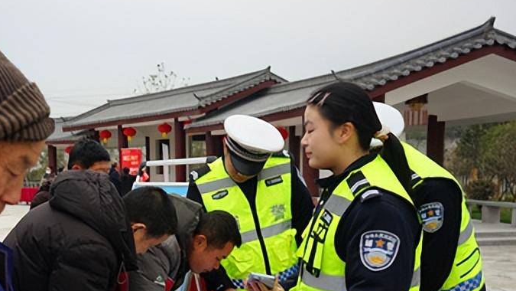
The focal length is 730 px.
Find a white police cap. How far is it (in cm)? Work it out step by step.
Position in the image: (251, 142)
Edge pixels: (236, 114), (263, 166)
Span in pixels = sqrt((263 - 236)**2 + (166 - 114)**2) = 59 px
Actual span ~ 25.1 cm
Distance from the camera = focal length * actual span / span in pixels = 730 * 25.1 / 59 = 310.6 cm
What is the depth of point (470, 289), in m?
2.557
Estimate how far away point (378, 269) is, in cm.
194.9
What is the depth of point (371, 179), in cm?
202.7
